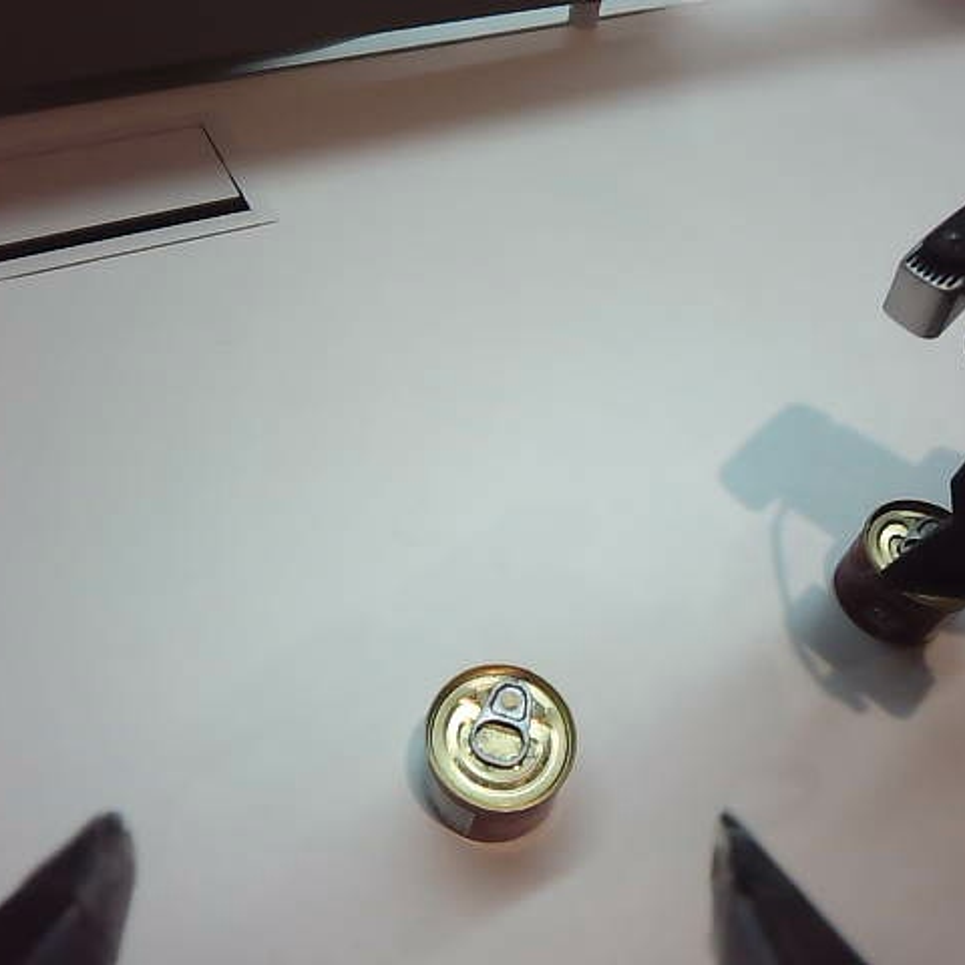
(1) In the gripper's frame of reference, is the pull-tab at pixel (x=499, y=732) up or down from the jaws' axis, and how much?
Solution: Down by 6.2 in
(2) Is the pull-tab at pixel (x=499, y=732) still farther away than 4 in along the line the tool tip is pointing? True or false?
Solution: True
